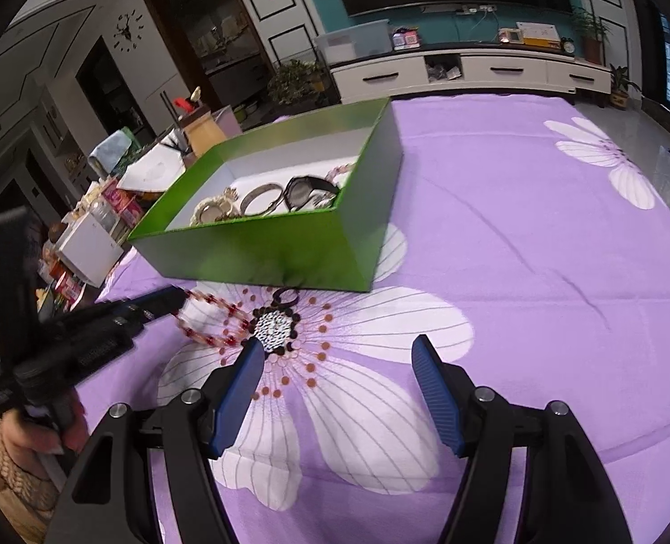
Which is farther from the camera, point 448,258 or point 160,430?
point 448,258

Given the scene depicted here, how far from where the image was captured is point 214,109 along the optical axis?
2254mm

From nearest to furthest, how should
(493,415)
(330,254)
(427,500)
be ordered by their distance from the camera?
(493,415)
(427,500)
(330,254)

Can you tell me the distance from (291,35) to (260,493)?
7.700ft

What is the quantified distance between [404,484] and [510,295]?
13.0cm

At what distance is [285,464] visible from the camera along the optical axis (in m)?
0.132

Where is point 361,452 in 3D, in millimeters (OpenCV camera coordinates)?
(14, 98, 126)

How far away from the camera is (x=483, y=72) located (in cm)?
119.4

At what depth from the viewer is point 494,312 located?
0.150 m

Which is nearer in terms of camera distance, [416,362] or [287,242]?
[416,362]

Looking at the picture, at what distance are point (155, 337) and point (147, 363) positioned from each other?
0.030 m

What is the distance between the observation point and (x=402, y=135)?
336 millimetres

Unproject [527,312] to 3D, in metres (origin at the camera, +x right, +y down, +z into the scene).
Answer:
(0.120, 0.026, 0.141)

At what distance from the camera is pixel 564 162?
208 mm

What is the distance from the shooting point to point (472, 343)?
144mm

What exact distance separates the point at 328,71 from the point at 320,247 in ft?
6.819

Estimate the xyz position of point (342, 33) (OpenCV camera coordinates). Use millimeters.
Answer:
(40, -1482, 1236)

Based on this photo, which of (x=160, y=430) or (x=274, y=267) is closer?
(x=160, y=430)

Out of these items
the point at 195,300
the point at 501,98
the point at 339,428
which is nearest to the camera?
the point at 339,428

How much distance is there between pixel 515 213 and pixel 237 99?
3540mm

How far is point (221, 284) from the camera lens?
0.836ft

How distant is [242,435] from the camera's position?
5.95 inches

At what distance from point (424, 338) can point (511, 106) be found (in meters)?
0.444
